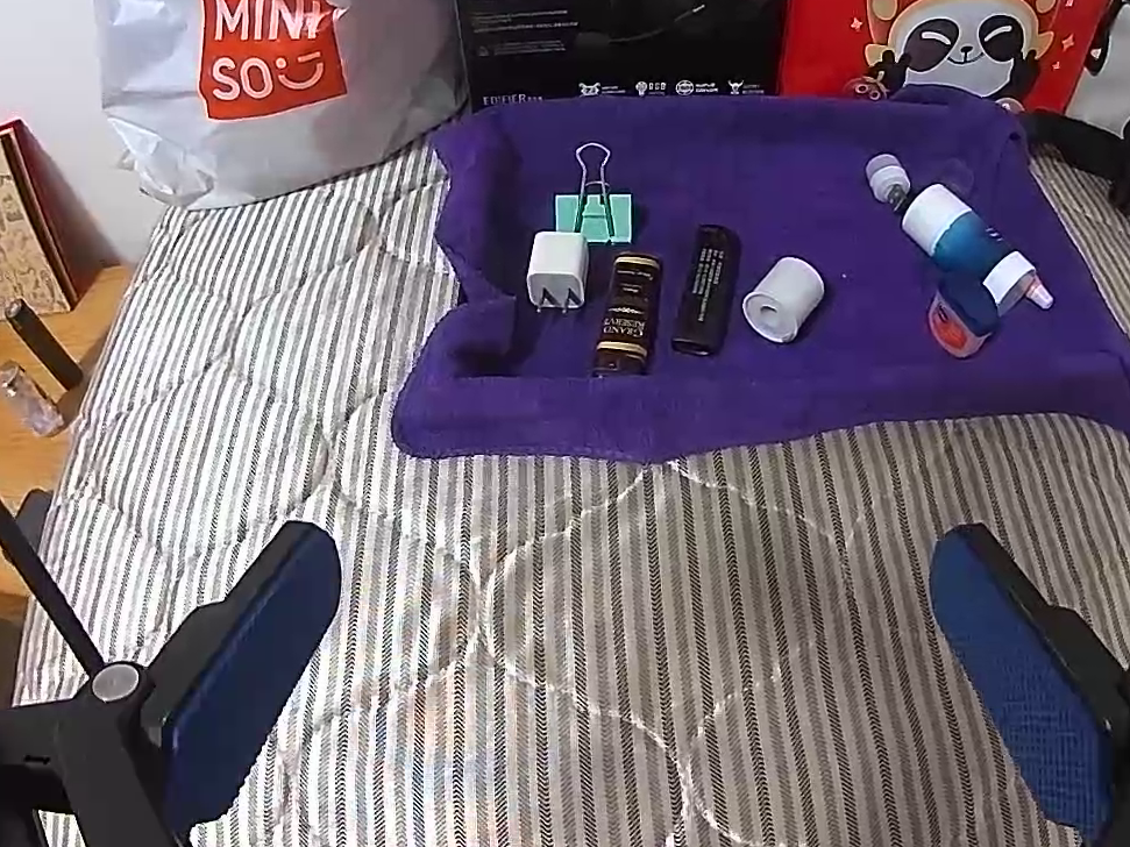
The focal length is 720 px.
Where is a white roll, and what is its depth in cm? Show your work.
Pixel: (786, 297)
Opposite edges: (757, 332), (813, 269)
Apparent size = sqrt((813 - 757)^2 + (332 - 269)^2) = 84 px
Physical size ≈ 4.1 cm
Depth = focal length * physical size / apparent size = 720 * 4.1 / 84 = 35.1 cm
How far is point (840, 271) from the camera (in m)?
0.374
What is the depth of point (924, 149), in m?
0.425
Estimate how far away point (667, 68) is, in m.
0.444
